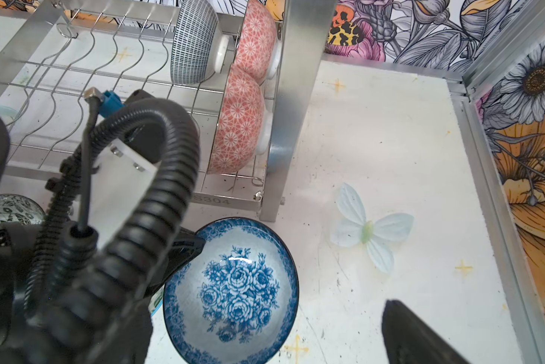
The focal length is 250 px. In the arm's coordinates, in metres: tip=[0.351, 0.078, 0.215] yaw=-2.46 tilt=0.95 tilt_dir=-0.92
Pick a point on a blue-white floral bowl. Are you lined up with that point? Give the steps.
Blue-white floral bowl: at (230, 302)
Going straight down, the gripper lands at: (256, 313)
Error right in the picture ≈ -0.026 m
Error up in the picture ≈ 0.008 m
Picture right, in the arm's axes = (cos(yaw), sin(yaw)) = (cos(-2.46), sin(-2.46)) = (-0.777, -0.630)
Picture up, in the arm's axes = (-sin(yaw), cos(yaw)) = (0.630, -0.777)
Move = error right × picture right + error up × picture up = -0.026 × (-0.777, -0.630) + 0.008 × (0.630, -0.777) = (0.025, 0.010) m
Target = tip + move = (0.351, 0.078) + (0.025, 0.010) = (0.376, 0.088) m
Distance to move = √(0.025² + 0.010²) = 0.027 m
Lined up (within 0.02 m)? 0.027 ≥ 0.02, so no
